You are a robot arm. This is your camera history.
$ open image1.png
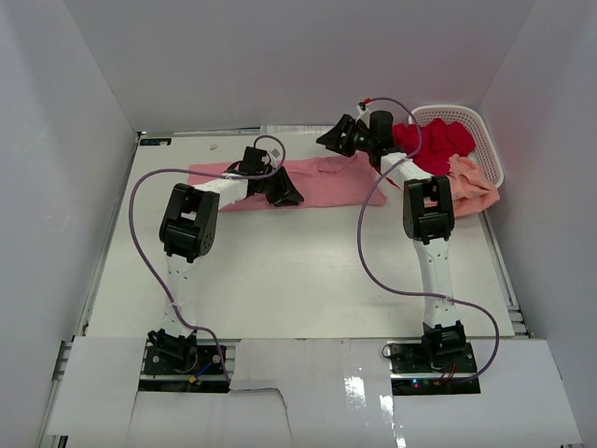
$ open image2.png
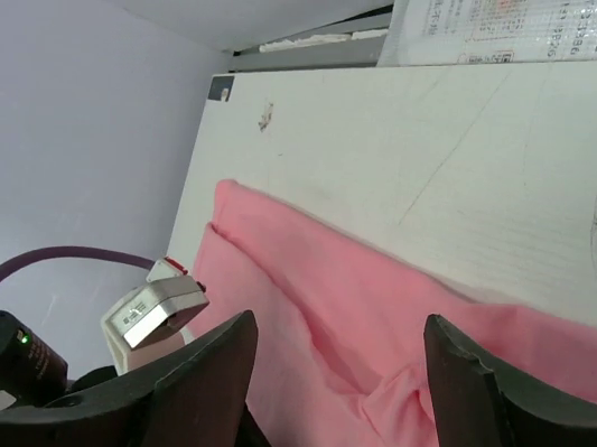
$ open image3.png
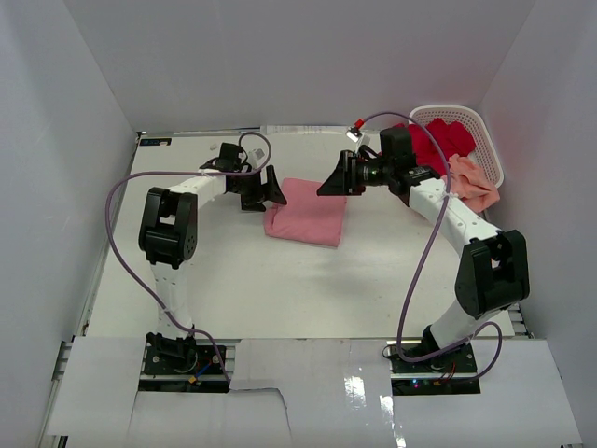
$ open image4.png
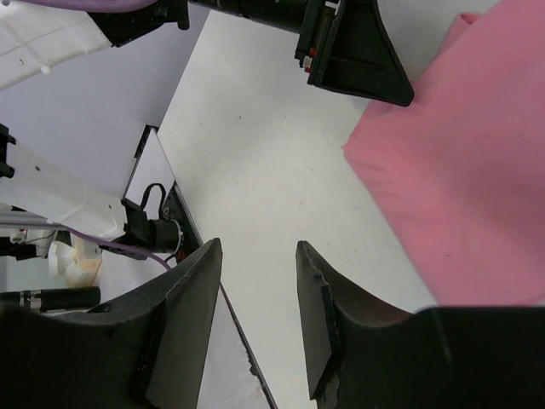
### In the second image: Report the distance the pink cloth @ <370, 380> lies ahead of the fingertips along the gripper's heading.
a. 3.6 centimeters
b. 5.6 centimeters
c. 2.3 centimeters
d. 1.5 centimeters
a

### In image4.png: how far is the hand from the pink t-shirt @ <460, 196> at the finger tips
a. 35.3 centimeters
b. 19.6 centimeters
b

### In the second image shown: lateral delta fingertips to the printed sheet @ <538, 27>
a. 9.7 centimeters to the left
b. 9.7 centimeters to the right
b

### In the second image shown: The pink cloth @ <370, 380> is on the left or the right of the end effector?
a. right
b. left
a

